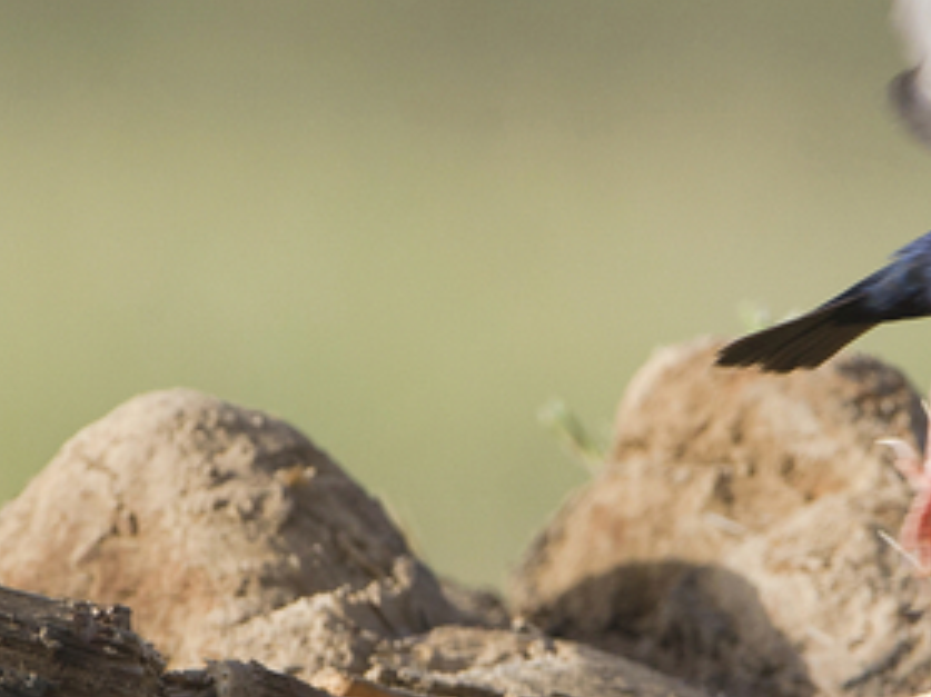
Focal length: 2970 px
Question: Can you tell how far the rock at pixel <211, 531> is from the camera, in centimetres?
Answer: Around 39.0 cm

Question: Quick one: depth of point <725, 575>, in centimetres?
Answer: Around 42.5 cm

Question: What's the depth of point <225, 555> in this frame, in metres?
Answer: Around 0.387 m

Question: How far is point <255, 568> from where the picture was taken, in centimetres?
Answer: Around 38.7 cm

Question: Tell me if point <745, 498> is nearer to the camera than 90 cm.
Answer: Yes

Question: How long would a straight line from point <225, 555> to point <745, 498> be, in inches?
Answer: Around 3.4 in

